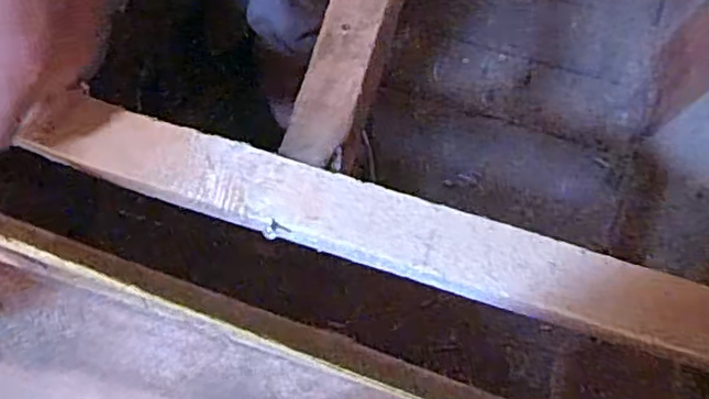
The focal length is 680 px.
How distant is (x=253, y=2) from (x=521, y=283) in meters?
0.448

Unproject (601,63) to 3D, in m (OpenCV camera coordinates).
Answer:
(0.292, -0.166, 0.840)

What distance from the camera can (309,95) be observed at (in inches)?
14.20

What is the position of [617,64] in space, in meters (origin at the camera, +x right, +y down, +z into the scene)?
(0.308, -0.163, 0.836)

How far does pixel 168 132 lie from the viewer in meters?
0.346

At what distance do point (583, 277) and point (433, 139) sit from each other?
478 mm

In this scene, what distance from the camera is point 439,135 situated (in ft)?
2.657

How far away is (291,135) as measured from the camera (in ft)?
1.161

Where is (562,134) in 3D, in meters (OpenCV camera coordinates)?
(0.234, -0.077, 0.805)

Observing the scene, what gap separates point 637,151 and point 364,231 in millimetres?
542

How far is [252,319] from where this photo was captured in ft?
1.131

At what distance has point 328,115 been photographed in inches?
13.98

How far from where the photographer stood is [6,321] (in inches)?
11.55

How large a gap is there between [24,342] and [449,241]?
20.4cm

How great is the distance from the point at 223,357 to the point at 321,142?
120mm

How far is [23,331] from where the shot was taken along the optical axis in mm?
292

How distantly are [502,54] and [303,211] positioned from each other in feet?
1.875

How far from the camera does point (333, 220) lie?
34.4 cm
